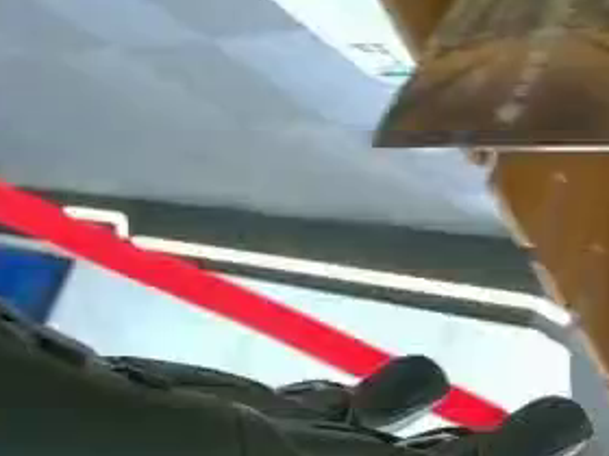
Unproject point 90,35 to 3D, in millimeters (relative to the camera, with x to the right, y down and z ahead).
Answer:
(-591, -559, 2942)

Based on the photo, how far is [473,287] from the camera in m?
3.25

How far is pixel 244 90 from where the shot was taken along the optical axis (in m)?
2.86

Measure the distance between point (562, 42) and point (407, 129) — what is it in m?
0.03

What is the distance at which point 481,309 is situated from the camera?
3230 millimetres

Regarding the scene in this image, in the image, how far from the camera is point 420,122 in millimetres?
145

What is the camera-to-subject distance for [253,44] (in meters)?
2.53

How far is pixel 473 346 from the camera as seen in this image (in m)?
3.22

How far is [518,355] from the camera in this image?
122.82 inches

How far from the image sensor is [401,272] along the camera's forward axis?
3.45 metres

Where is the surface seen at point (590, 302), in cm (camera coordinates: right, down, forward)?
(7.4, 2.0, 23.6)

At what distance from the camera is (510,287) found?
317.6cm

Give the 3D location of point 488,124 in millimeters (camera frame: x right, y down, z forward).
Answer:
(26, -15, 133)

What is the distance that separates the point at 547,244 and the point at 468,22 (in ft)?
0.28
